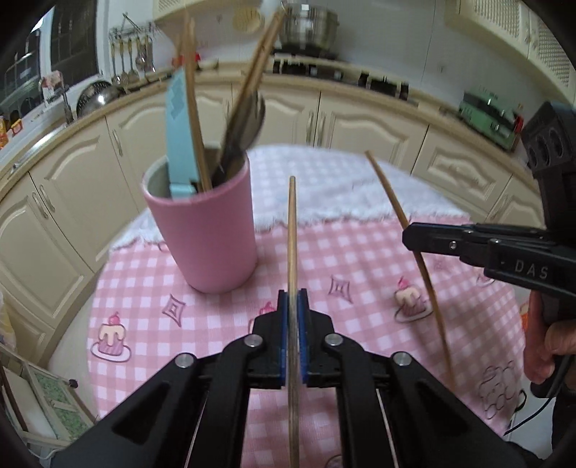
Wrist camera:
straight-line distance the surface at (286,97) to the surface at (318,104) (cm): 13.7
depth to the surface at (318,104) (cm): 71.0
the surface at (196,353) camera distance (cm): 15.5
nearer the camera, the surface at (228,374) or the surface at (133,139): surface at (228,374)
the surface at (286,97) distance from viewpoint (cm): 73.8
